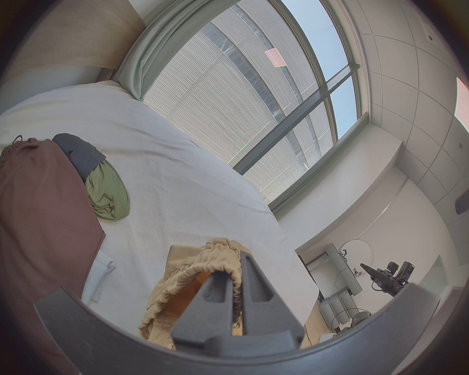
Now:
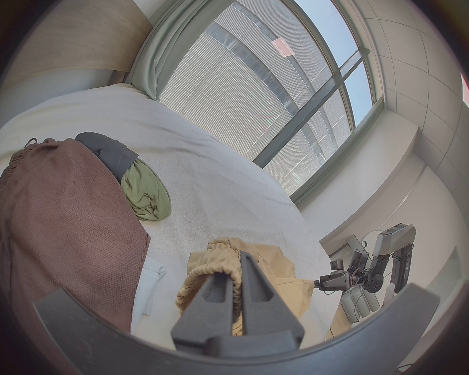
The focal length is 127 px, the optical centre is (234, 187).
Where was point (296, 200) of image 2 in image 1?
[274, 208]
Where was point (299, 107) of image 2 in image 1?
[286, 116]
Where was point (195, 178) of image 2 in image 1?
[160, 182]
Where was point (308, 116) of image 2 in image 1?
[291, 126]
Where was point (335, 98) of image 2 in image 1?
[321, 110]
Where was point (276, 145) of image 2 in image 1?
[257, 153]
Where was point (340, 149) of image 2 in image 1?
[321, 160]
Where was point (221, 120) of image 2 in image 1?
[203, 125]
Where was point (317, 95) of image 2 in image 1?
[302, 106]
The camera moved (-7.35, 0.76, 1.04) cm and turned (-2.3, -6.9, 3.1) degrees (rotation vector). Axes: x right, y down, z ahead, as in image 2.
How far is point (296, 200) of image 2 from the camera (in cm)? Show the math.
In image 1: (274, 208)
Lens distortion: small
Without the rotation = (274, 208) rotated by (2.3, 6.9, -3.1) degrees = (292, 201)
Shift in x = 292 - 296 = -4 px, too small to triangulate
Depth ≈ 201.2 cm
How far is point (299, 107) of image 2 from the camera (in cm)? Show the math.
In image 1: (286, 116)
Lens distortion: too large to triangulate
Depth ≈ 126.8 cm
